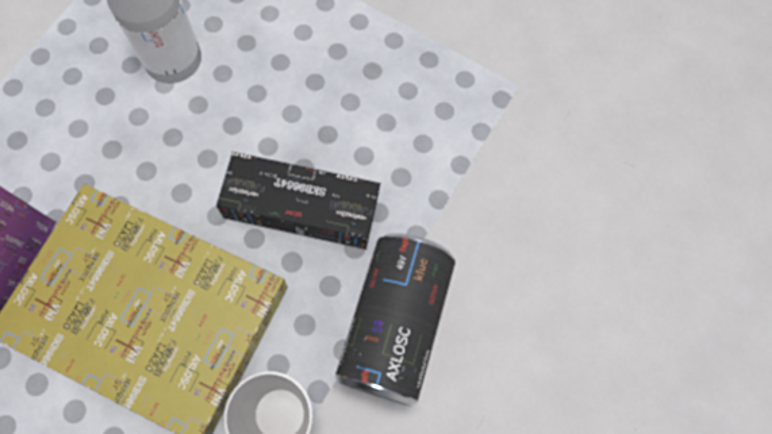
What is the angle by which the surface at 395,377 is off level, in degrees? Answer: 17
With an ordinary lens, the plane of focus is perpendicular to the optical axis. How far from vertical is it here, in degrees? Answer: 71
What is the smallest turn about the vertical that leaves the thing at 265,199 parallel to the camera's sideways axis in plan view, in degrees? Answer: 11
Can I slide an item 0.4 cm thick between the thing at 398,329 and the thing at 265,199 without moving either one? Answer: Yes
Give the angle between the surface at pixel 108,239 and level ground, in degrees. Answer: 0
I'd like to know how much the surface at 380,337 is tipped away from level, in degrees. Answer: 16
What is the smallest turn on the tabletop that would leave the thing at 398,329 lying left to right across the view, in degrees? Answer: 74
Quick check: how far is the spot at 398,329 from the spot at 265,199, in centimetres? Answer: 15.6
